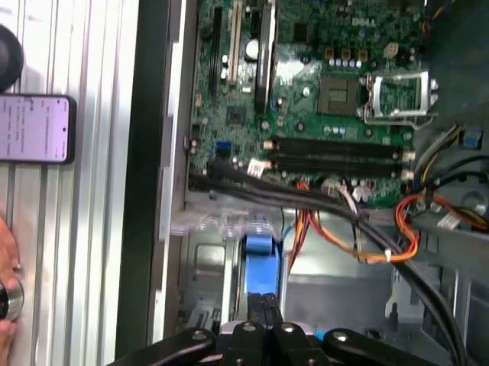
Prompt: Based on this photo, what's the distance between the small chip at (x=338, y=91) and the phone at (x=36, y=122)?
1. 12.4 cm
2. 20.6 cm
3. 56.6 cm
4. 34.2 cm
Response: 4.

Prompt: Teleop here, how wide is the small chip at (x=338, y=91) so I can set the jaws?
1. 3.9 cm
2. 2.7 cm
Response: 1.

